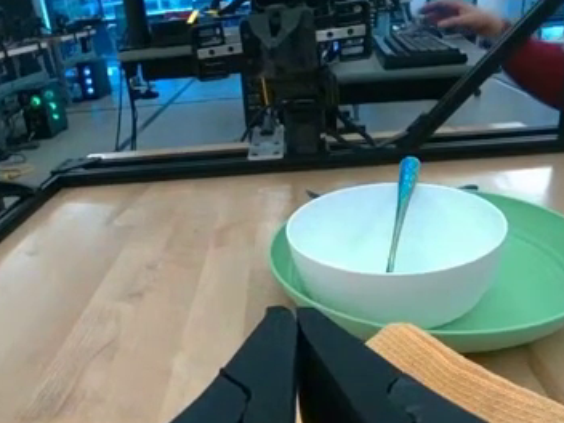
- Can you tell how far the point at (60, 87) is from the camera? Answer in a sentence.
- Measured from the camera, the point at (60, 87) is 463.2 cm away.
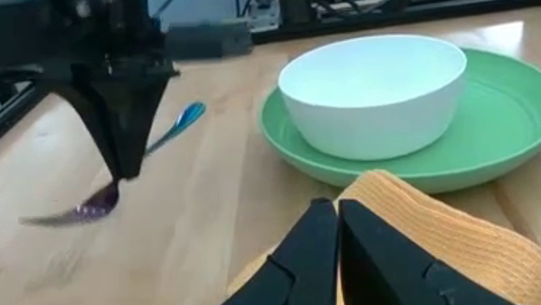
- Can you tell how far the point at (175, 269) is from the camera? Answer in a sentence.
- Measured from the camera, the point at (175, 269) is 32.1 cm away.
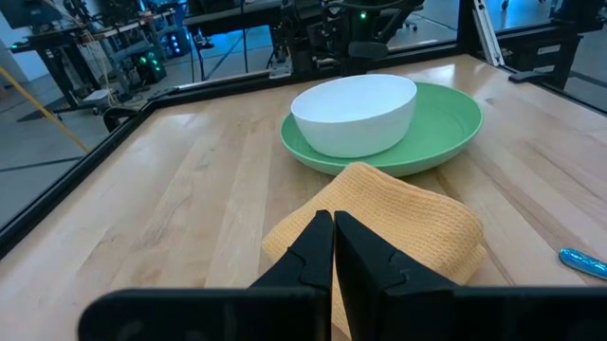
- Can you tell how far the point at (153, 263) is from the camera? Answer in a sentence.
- Measured from the camera, the point at (153, 263) is 29.3 cm away.
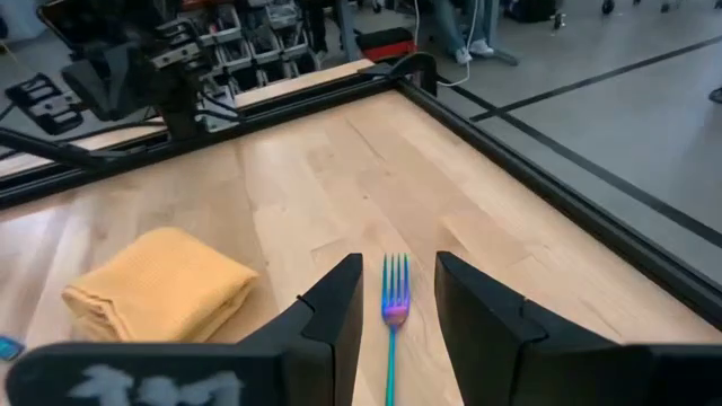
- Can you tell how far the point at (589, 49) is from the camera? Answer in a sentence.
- Measured from the camera, the point at (589, 49) is 272.9 cm away.
